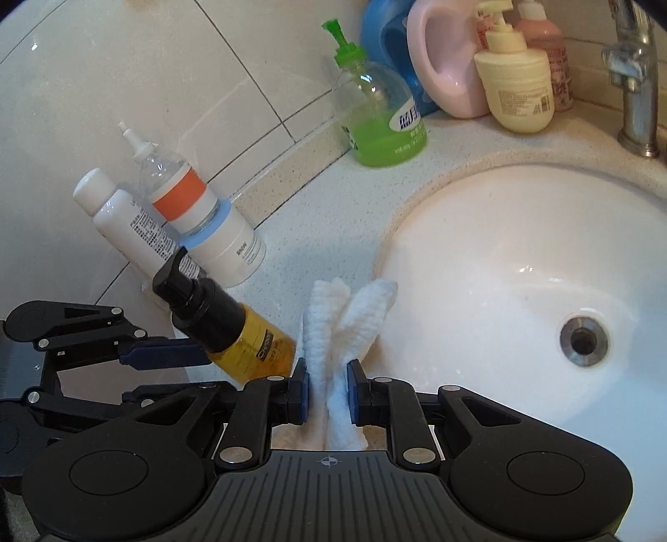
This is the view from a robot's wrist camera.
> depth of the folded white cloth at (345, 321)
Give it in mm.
Roughly 135 millimetres from the viewpoint.
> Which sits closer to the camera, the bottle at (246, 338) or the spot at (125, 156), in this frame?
The bottle at (246, 338), I think.
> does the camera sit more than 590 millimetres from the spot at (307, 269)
no
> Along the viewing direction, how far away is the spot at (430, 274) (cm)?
The depth is 26.9 centimetres.
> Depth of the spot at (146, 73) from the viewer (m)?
0.213 metres or so.
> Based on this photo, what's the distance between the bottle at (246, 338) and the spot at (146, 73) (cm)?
Roughly 28.3 centimetres in a straight line.
